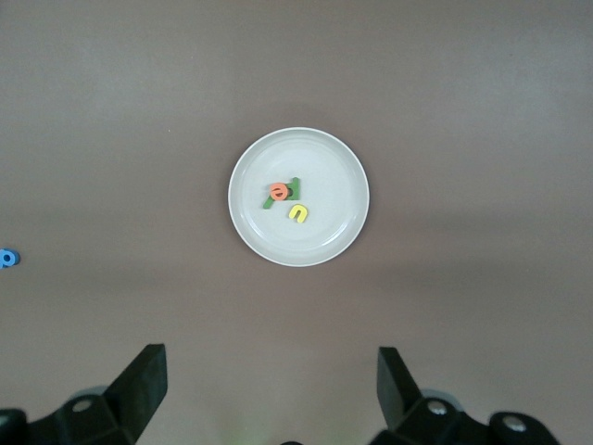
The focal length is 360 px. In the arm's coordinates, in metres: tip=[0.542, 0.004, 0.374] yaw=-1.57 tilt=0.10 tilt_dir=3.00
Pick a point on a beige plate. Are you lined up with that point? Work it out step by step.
Beige plate: at (306, 247)
Where the gripper would land: (292, 210)
Error right in the image: about 0.020 m
Error up in the image: about -0.056 m
Image right, in the arm's axes = (cos(yaw), sin(yaw)) = (cos(-1.57), sin(-1.57)) = (0.001, -1.000)
Image up, in the arm's axes = (-sin(yaw), cos(yaw)) = (1.000, 0.001)
Move = error right * image right + error up * image up = 0.020 * (0.001, -1.000) + (-0.056) * (1.000, 0.001) = (-0.056, -0.020) m
New position = tip + move = (0.542, 0.004) + (-0.056, -0.020) = (0.486, -0.016) m
Distance to move = sqrt((-0.056)^2 + (-0.020)^2) = 0.059 m
Lined up (within 0.02 m)? 0.059 >= 0.02, so no
